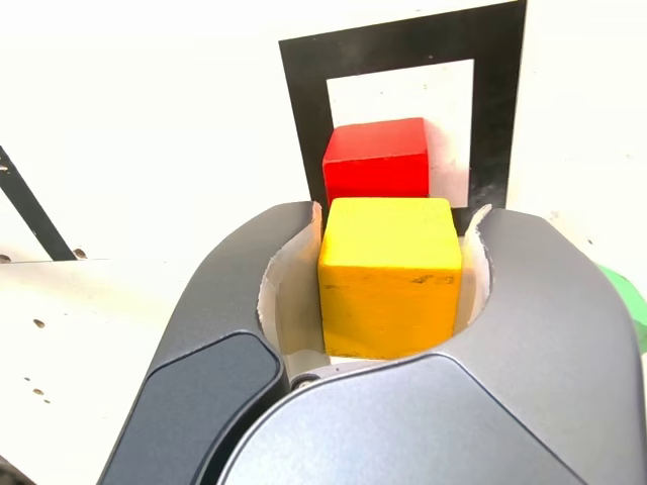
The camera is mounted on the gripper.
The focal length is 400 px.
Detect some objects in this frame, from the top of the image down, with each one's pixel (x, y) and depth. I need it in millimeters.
red block: [385, 159]; 148 mm
green object: [637, 307]; 189 mm

